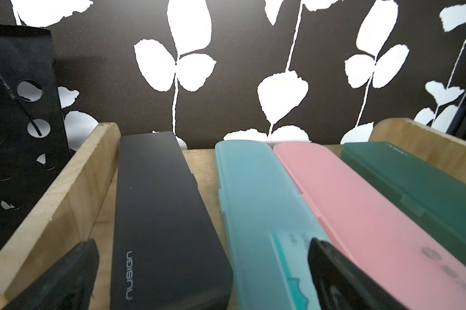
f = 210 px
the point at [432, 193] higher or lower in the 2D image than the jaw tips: higher
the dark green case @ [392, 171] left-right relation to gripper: right
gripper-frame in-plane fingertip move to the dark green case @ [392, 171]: right: 7.7 inches, then down: 1.9 inches
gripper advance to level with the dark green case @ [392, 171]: 4.6 inches
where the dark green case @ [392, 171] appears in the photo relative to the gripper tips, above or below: above
